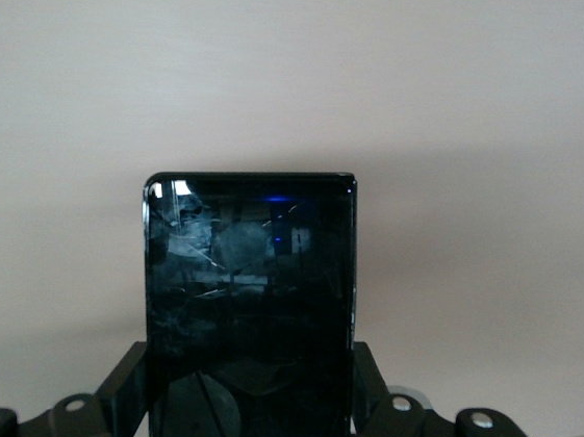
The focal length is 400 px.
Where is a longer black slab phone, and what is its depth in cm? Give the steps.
Location: (249, 252)
Edges: (147, 311), (353, 311)
Apparent size = 353 - 147 = 206 px
Real size: about 6.9 cm
Depth = focal length * real size / apparent size = 400 * 6.9 / 206 = 13.4 cm
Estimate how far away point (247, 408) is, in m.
0.137
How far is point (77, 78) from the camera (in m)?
0.231
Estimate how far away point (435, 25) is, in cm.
24.0
